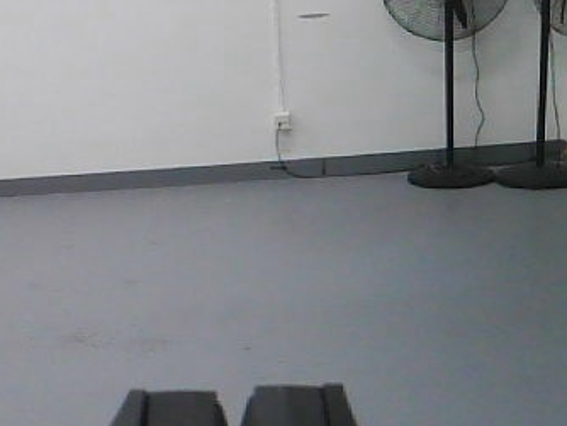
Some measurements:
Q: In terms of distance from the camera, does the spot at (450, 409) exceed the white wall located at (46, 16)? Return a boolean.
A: False
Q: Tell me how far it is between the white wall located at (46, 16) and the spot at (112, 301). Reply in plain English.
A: The direct distance between the white wall located at (46, 16) and the spot at (112, 301) works out to 165.9 cm.
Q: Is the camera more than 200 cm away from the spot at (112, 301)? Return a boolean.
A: True
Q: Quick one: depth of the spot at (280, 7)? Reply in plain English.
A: From the viewpoint of this photo, the spot at (280, 7) is 383.3 cm away.
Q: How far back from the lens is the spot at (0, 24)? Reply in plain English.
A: From the viewpoint of this photo, the spot at (0, 24) is 369.2 cm away.
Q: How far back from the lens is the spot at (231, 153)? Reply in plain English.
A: The spot at (231, 153) lies at roughly 399.9 cm from the camera.
